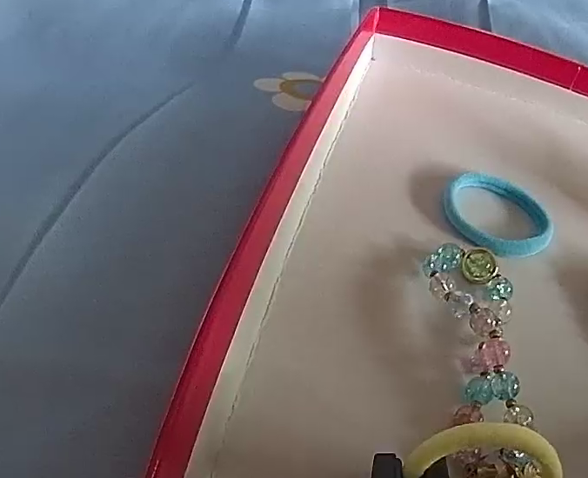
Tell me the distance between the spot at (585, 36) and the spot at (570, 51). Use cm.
3.1 centimeters

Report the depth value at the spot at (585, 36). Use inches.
10.4 inches

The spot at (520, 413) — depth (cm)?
12.8 centimeters

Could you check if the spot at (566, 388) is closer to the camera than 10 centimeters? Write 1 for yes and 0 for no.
0

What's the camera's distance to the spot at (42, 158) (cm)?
20.3 centimeters

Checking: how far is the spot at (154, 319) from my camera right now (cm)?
14.5 centimeters

